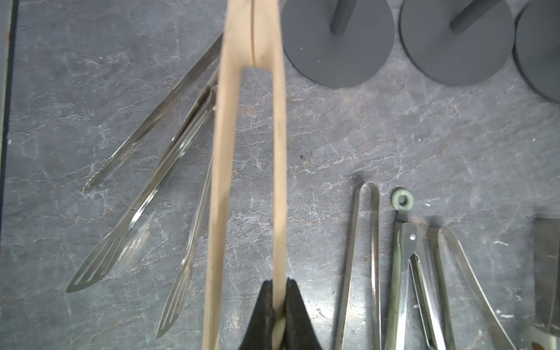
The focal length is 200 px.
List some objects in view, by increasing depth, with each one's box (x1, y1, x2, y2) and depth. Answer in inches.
slotted metal tongs: [428, 227, 516, 350], 8.5 in
metal tweezer tongs: [66, 35, 221, 293], 8.7 in
dark gray round stand: [281, 0, 395, 88], 9.4 in
dark gray round stand: [400, 0, 514, 85], 9.4 in

